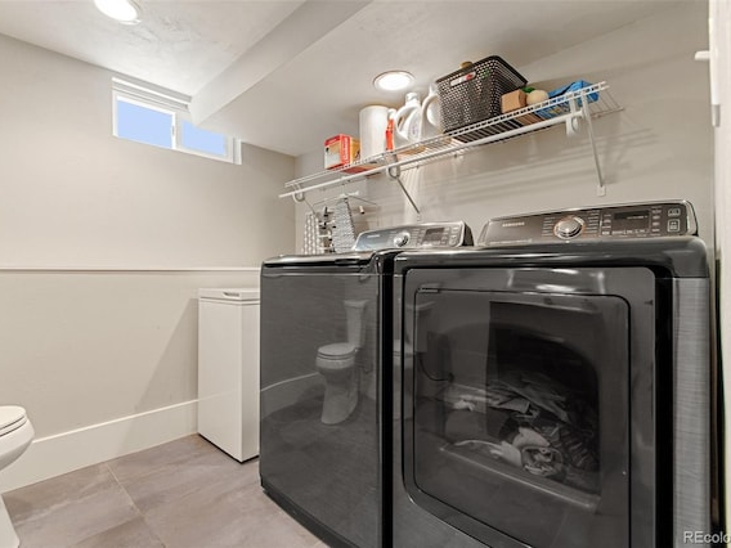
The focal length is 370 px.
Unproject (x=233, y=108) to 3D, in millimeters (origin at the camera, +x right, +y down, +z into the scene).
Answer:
(-776, -967, 2126)

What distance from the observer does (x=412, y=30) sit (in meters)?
1.48

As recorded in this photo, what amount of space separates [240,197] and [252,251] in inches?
16.3

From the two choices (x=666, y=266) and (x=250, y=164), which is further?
(x=250, y=164)

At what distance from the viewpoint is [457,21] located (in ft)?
4.70

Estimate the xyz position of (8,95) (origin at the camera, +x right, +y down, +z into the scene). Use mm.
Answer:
(-1792, -893, 1786)

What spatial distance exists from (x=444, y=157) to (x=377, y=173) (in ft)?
1.32

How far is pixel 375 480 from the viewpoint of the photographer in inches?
45.8

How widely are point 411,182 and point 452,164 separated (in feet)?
0.89

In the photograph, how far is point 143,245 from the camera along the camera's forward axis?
7.30ft

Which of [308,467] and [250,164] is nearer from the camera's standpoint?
[308,467]

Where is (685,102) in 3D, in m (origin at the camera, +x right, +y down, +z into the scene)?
(1.14, -0.61, 1.35)

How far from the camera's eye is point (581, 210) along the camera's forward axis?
4.46ft

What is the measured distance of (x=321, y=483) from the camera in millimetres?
1346

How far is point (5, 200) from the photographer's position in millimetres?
1772

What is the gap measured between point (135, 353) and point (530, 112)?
2375mm

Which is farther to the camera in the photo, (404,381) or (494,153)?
(494,153)

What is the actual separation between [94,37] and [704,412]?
8.83 ft

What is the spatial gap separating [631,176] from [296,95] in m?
1.61

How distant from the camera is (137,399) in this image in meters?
2.12

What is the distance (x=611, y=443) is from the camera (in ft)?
2.59

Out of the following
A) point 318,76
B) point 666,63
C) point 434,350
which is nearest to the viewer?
point 434,350

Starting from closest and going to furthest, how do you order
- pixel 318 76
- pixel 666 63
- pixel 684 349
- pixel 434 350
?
1. pixel 684 349
2. pixel 434 350
3. pixel 666 63
4. pixel 318 76
